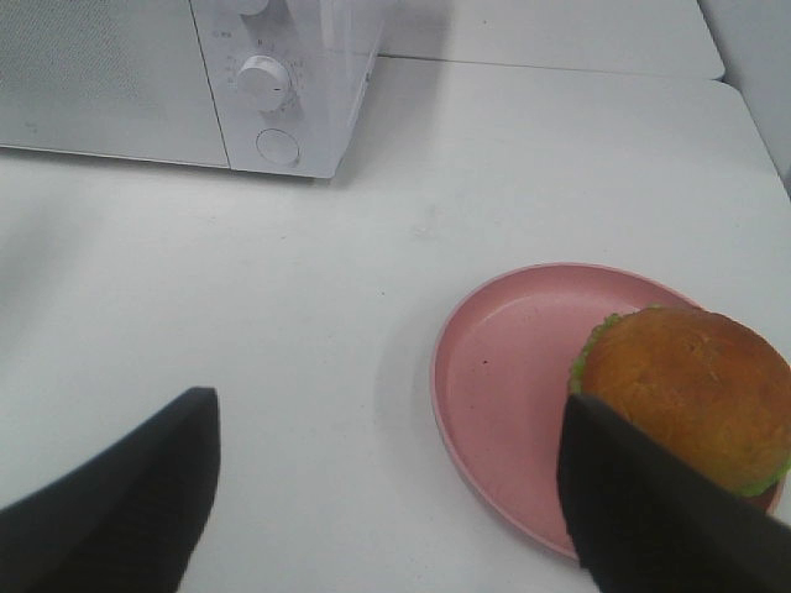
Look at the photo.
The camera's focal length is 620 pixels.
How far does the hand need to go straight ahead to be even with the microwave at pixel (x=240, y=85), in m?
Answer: 0.377 m
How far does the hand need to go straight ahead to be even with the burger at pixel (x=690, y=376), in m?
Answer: 0.147 m
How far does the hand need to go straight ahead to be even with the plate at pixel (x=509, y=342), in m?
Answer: 0.265 m
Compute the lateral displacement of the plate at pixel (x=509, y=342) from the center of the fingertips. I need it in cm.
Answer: 8.2 cm right
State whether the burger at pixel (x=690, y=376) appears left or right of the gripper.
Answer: right
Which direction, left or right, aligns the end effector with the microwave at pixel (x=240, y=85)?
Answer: left
